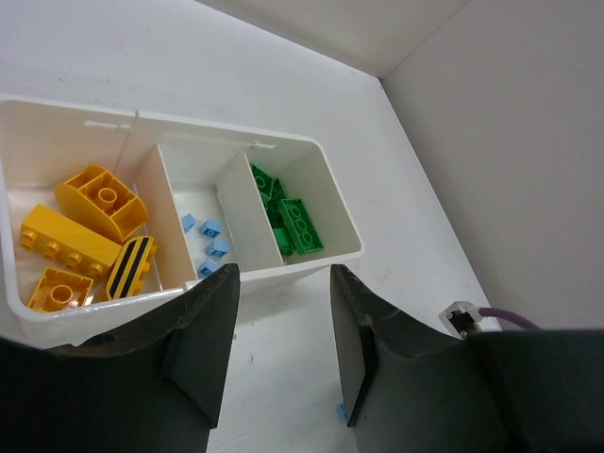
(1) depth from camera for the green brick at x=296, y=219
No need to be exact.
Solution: Around 41 centimetres.
